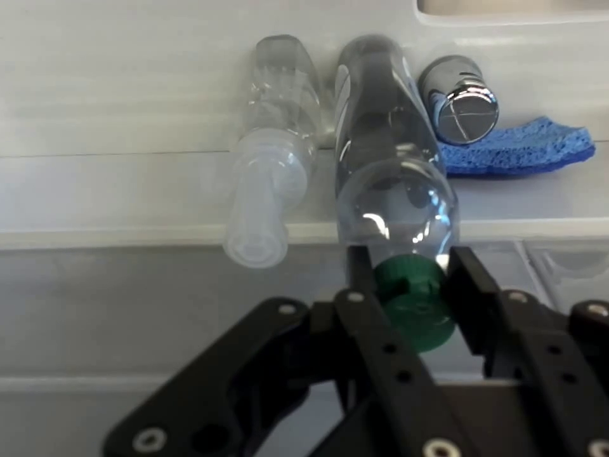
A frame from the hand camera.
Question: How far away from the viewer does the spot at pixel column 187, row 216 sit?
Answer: about 303 millimetres

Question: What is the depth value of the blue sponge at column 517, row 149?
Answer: about 291 millimetres

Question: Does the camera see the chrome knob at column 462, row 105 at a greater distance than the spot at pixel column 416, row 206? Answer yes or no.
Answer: yes

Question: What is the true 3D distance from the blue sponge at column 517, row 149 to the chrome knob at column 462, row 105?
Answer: about 45 millimetres

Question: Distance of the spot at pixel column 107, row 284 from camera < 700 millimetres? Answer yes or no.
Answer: yes

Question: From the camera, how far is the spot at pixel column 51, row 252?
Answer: about 303 millimetres

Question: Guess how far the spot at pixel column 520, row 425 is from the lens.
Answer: about 84 millimetres

